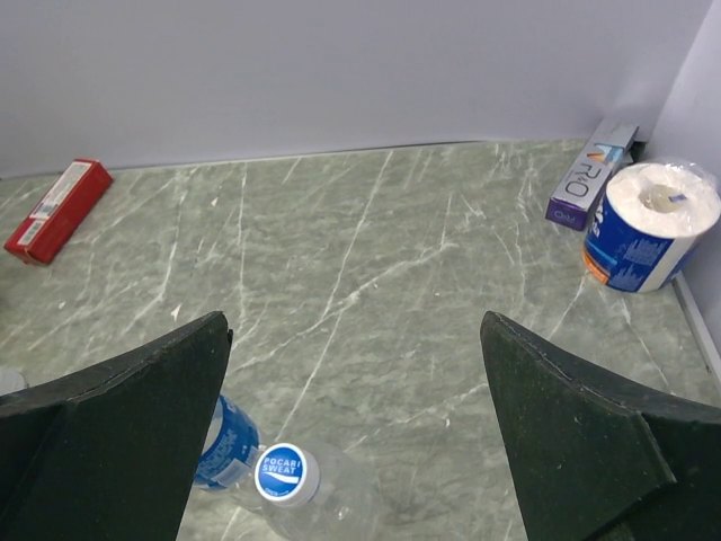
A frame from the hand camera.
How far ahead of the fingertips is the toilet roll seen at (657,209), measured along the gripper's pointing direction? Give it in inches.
approx. 9.7 in
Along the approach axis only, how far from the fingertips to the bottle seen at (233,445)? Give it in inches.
approx. 1.0 in
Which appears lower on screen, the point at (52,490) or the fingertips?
the point at (52,490)
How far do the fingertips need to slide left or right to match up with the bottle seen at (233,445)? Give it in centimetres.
left: 9.5 cm
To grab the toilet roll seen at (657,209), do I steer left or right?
right
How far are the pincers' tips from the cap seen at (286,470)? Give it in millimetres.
approx. 129 mm
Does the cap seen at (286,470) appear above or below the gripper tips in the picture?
below
